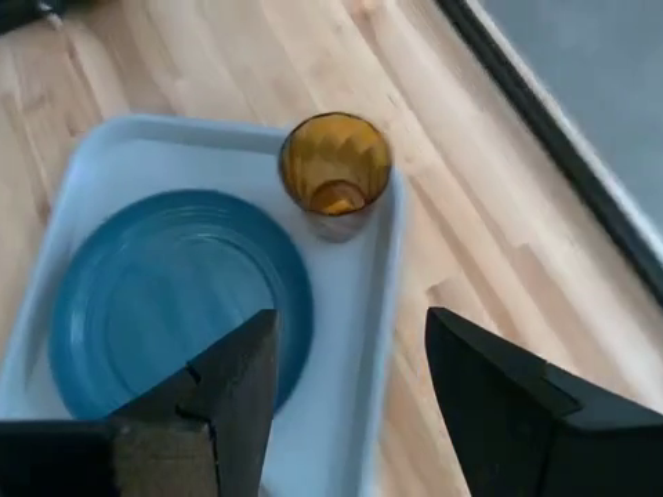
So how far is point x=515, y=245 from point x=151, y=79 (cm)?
roughly 44.6 centimeters

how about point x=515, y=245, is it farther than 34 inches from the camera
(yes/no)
no

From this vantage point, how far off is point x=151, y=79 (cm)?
roughly 51.8 centimeters

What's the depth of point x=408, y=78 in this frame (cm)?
roughly 50.8 centimeters

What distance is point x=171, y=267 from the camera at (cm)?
roughly 44.6 centimeters

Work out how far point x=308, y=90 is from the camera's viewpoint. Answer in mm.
roughly 508 millimeters

